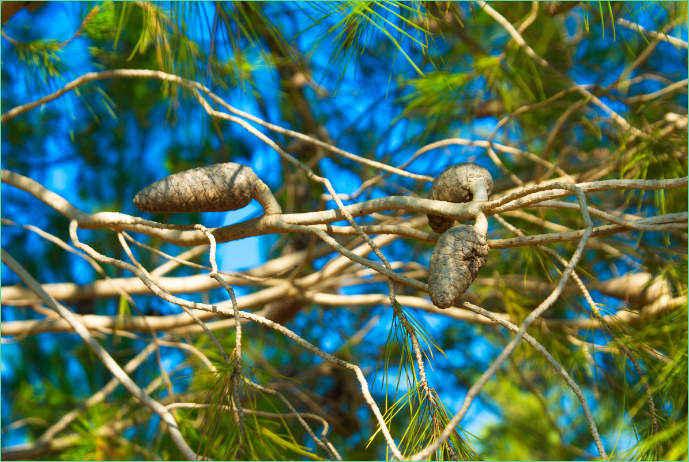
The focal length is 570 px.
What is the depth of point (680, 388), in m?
0.394
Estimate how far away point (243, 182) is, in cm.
37.9
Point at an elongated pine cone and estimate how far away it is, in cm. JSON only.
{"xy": [207, 191], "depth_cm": 37.1}
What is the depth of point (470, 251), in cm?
31.9
